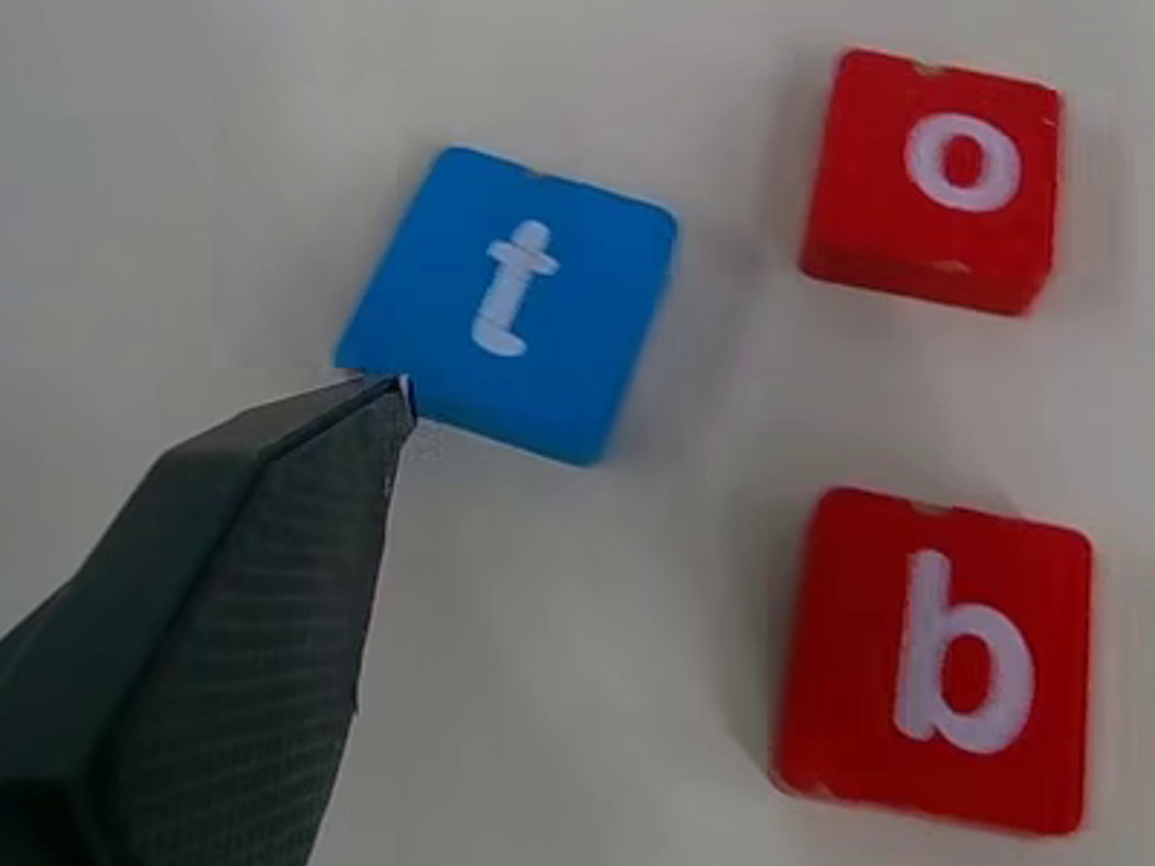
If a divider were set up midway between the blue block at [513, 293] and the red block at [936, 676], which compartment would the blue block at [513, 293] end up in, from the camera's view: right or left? left
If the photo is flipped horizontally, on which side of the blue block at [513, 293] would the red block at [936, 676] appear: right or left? left
